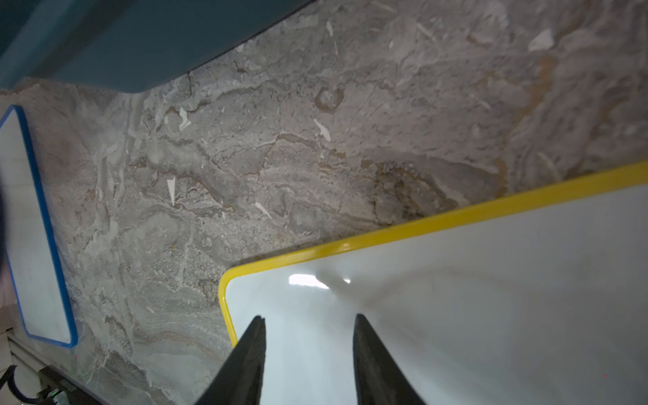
The distance between the camera and point x=205, y=264 comes out to 16.2cm.
Of point x=571, y=255 and point x=150, y=173, the one farther from the camera is point x=150, y=173.
The camera sees point x=165, y=66 at a depth of 12.8cm.
The distance from the camera to point x=158, y=109 minus the distance to point x=560, y=71 comes out to 9.2cm.
The distance from the camera to point x=150, y=209 is 18.4cm.
Measured in 3D, the distance from point x=560, y=71 to point x=158, y=109 is 21.5cm.
